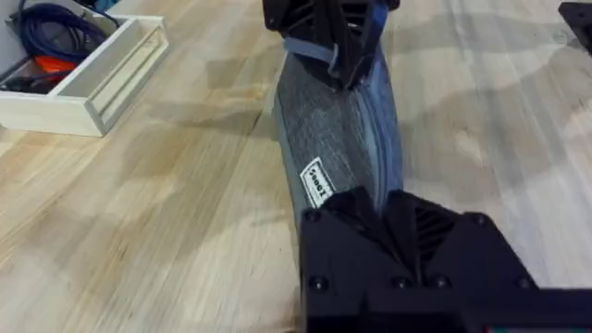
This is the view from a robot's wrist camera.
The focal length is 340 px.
Give the depth of the bag relative to the camera.
=> about 229 millimeters
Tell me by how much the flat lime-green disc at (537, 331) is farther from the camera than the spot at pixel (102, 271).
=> not in this picture
